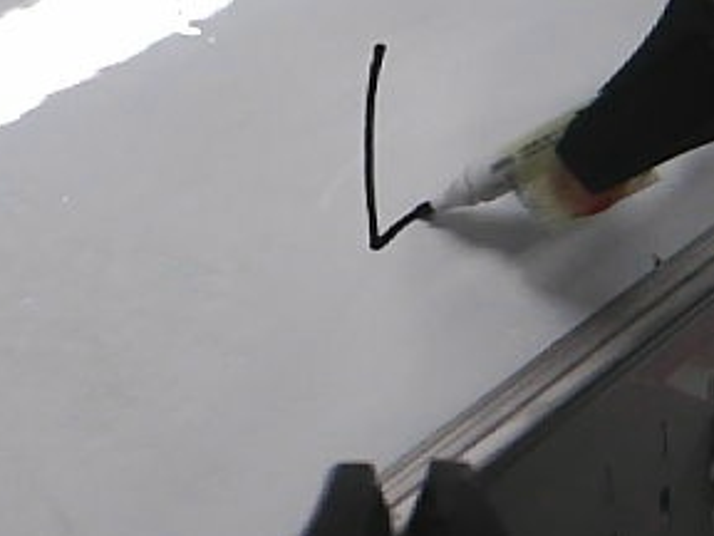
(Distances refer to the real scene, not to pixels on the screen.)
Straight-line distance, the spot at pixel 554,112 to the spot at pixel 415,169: 6.7 cm.
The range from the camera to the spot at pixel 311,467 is 38.8 cm.
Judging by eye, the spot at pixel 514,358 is 42.4 cm from the camera.
